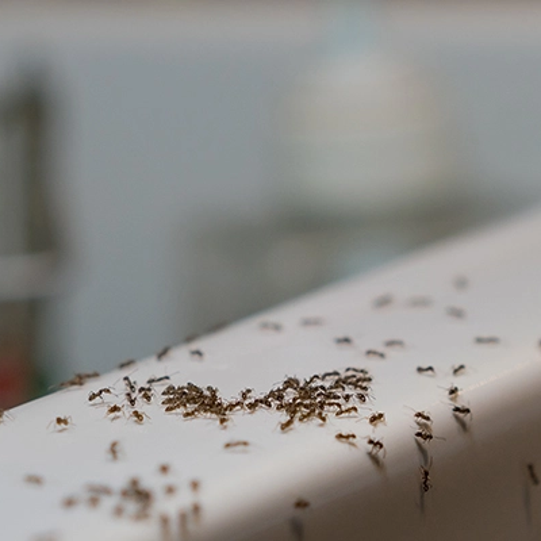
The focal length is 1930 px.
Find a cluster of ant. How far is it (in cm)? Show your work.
Pixel: (276, 398)
Opposite edges: (162, 403), (368, 392)
Size in the image = √((368 - 162)² + (403 - 392)²) = 206 px
Real size ≈ 2.9 cm
Depth = focal length · real size / size in the image = 1930 · 2.9 / 206 = 27.2 cm
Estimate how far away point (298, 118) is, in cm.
71.5
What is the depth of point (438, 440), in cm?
26.7
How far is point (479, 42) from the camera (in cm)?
82.5
